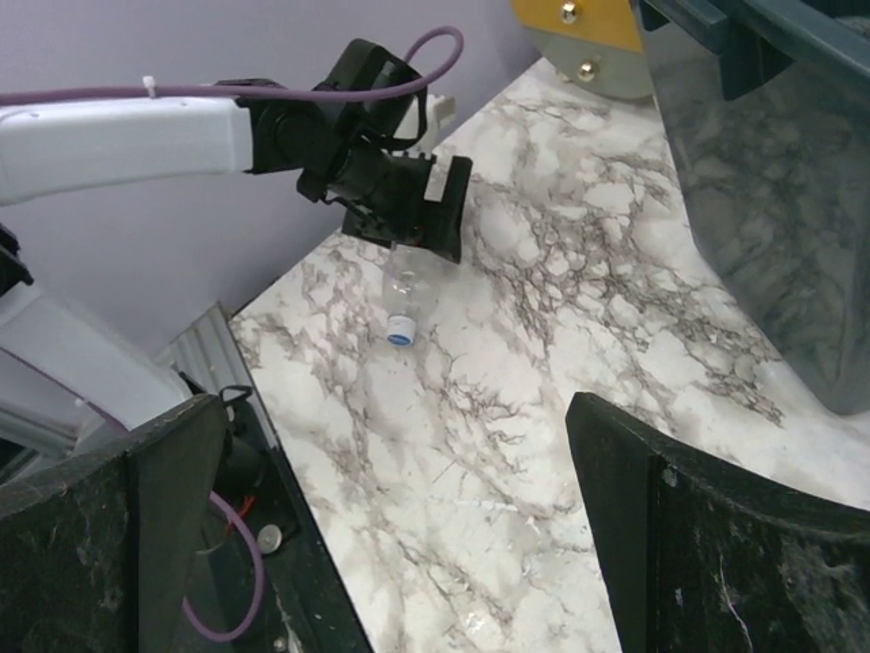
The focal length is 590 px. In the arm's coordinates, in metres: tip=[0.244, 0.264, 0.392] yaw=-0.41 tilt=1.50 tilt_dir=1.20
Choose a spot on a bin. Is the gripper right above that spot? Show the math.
Bin: pixel (828, 135)
Going straight down, the gripper lands at: (632, 624)
Error right in the image ≈ 0.149 m
Error up in the image ≈ 0.125 m
Image right, in the arm's axes = (cos(yaw), sin(yaw)) = (cos(-0.41), sin(-0.41)) = (0.917, -0.399)
Image up, in the arm's axes = (-sin(yaw), cos(yaw)) = (0.399, 0.917)
Move = error right * image right + error up * image up = 0.149 * (0.917, -0.399) + 0.125 * (0.399, 0.917) = (0.187, 0.055) m
New position = tip + move = (0.244, 0.264) + (0.187, 0.055) = (0.431, 0.319) m
Distance to move = sqrt(0.187^2 + 0.055^2) = 0.195 m
Lined up (within 0.02 m)? 0.195 >= 0.02, so no
